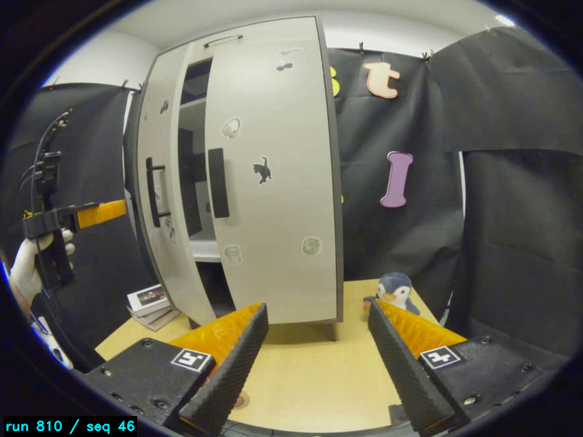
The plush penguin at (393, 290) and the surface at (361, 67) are 1.071 metres apart.
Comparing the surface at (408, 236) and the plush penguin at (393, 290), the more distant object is the surface at (408, 236).
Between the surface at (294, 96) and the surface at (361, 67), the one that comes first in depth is the surface at (294, 96).
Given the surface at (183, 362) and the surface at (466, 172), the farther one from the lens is the surface at (466, 172).
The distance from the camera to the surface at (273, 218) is 0.400 metres.
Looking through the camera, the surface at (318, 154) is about 0.373 metres away.
